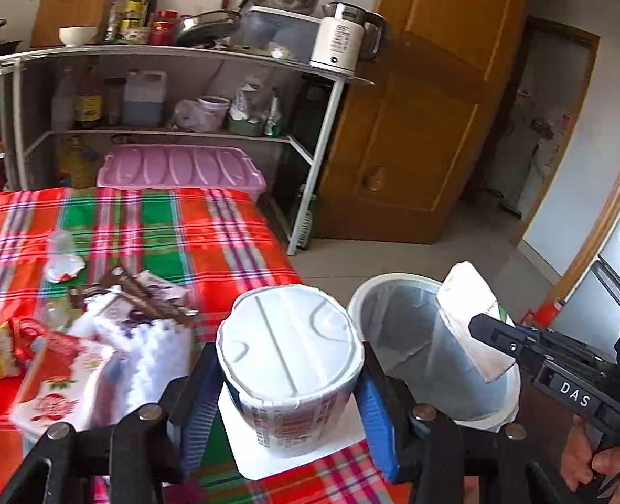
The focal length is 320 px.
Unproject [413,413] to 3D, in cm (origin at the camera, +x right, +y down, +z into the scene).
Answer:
(2.7, 4.1, 7.2)

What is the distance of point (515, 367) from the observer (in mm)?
333

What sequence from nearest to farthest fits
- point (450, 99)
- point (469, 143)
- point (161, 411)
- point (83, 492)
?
1. point (83, 492)
2. point (161, 411)
3. point (450, 99)
4. point (469, 143)

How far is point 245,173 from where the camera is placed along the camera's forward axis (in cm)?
104.5

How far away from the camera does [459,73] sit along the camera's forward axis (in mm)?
1140

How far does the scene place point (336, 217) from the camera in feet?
4.625

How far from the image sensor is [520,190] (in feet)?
10.451

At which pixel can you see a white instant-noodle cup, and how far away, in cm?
(290, 341), 9.2 cm

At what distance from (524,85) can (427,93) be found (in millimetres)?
2263

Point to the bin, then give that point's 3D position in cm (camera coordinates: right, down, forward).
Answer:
(359,304), at (5.5, 5.9, 35.7)

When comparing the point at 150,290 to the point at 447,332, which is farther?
the point at 447,332

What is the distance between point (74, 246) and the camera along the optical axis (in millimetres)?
301

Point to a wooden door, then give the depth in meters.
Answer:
(437, 79), 1.137 meters

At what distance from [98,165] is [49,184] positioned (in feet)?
0.746

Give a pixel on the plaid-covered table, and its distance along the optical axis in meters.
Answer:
[196,226], 0.396 meters

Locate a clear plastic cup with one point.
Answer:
(62, 252)

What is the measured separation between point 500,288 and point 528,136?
2.268 metres

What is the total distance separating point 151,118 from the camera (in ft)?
3.346

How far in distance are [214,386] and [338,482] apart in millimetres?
167

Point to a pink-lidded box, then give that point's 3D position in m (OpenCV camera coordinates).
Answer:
[180,168], at (-0.413, -0.274, 0.961)

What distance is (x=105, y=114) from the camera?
0.953m

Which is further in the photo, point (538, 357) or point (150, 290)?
point (150, 290)

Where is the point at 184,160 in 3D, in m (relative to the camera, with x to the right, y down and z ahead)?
(-0.422, -0.318, 1.015)
